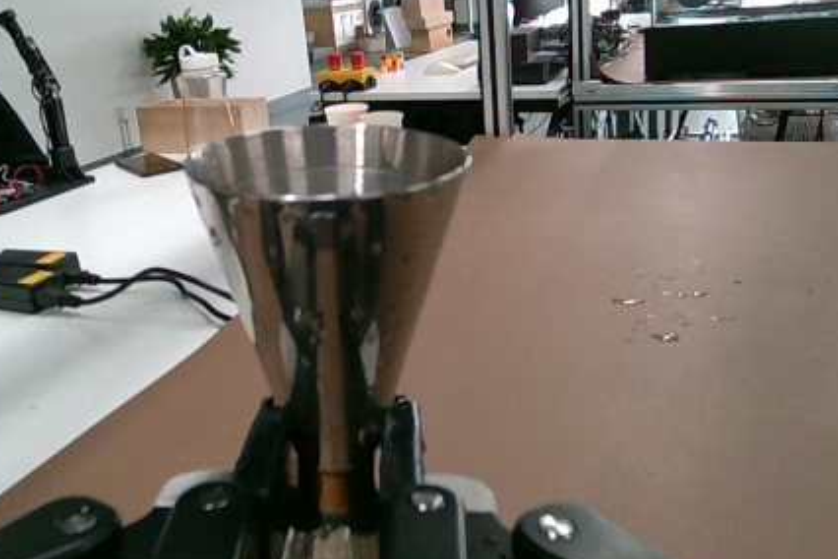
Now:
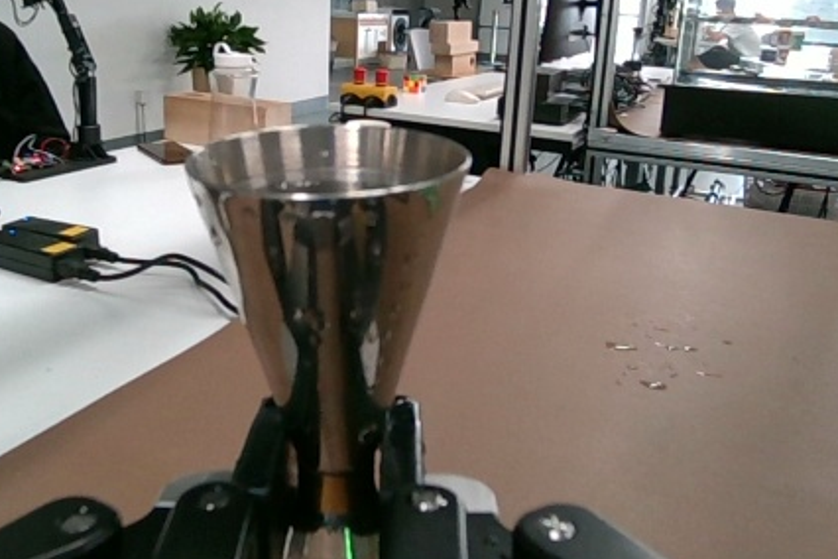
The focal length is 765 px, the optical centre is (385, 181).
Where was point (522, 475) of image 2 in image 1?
[535, 451]
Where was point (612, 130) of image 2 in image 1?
[597, 82]
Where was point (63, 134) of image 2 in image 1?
[40, 161]
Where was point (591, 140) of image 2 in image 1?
[576, 95]
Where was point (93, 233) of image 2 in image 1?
[71, 257]
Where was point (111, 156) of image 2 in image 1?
[88, 176]
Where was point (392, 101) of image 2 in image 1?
[371, 82]
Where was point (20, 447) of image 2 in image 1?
[4, 494]
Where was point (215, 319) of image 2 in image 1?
[204, 330]
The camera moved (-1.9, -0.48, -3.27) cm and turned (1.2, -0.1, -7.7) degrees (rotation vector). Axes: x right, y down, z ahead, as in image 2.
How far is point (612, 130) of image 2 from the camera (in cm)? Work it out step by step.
Match in image 1: (597, 82)
Lens distortion: small
Corrected for the turn = (597, 82) rotated by (-1.2, 0.1, 7.7) degrees = (608, 127)
Parallax in x = 608 - 612 = -4 px, too small to triangulate
Estimated depth: about 185.4 cm
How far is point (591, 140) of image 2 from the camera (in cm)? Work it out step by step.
Match in image 1: (576, 95)
Lens distortion: small
Corrected for the turn = (576, 95) rotated by (-1.2, 0.1, 7.7) degrees = (586, 138)
Parallax in x = 586 - 591 = -5 px, too small to triangulate
Estimated depth: about 183.5 cm
